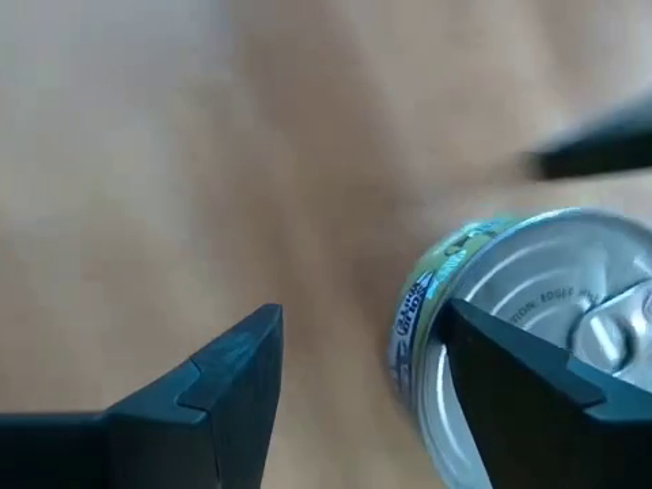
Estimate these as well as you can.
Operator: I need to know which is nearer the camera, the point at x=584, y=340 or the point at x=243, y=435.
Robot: That would be the point at x=243, y=435.
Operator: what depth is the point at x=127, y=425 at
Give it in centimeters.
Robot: Somewhere near 3.9 cm.
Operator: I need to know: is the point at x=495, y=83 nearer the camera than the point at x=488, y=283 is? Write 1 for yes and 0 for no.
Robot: 0
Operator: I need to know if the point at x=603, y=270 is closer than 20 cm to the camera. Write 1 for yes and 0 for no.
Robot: 1
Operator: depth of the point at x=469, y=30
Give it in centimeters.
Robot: I'd estimate 12.7 cm.
